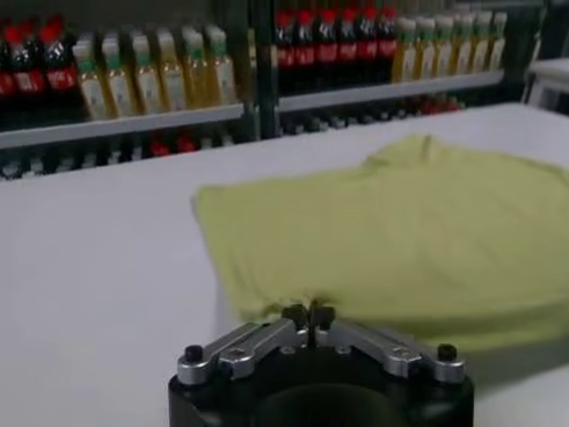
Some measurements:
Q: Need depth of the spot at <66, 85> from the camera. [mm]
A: Around 1002 mm
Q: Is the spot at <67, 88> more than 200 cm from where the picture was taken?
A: No
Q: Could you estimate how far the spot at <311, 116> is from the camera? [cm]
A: Around 143.6 cm
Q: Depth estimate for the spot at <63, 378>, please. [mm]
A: Around 296 mm
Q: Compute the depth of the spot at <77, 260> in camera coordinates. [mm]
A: Around 422 mm
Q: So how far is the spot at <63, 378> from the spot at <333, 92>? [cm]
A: Around 111.6 cm
